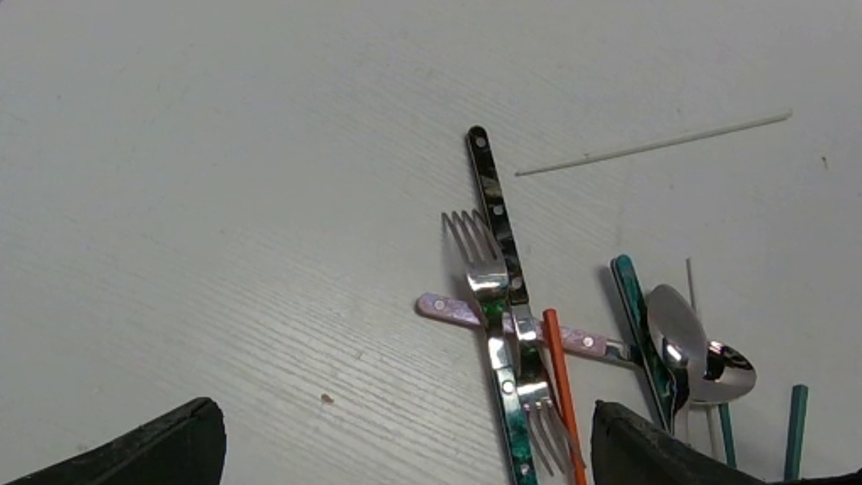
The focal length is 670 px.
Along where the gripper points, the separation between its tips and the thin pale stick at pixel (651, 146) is 30.1 cm.
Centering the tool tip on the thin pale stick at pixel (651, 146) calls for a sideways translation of 15.3 cm to the right.
